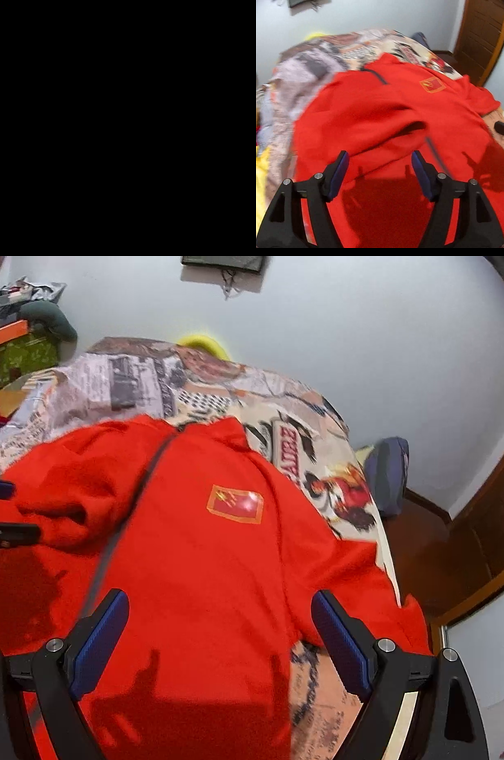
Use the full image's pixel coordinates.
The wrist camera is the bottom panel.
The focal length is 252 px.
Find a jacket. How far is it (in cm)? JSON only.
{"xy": [209, 575], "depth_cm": 23.1}
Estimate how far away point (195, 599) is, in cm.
21.4
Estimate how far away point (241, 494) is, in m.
0.298
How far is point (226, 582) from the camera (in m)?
0.230
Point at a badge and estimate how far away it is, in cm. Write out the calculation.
Location: (236, 503)
Opposite edges: (208, 500), (262, 510)
Size in pixels = √((262 − 208)² + (510 − 500)²) = 55 px
Physical size ≈ 6.4 cm
Depth = focal length × physical size / size in pixels = 252 × 6.4 / 55 = 29.3 cm
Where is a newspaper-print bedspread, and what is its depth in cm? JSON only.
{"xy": [143, 383], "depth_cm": 46.9}
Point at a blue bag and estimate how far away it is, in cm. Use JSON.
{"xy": [387, 473], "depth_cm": 112.2}
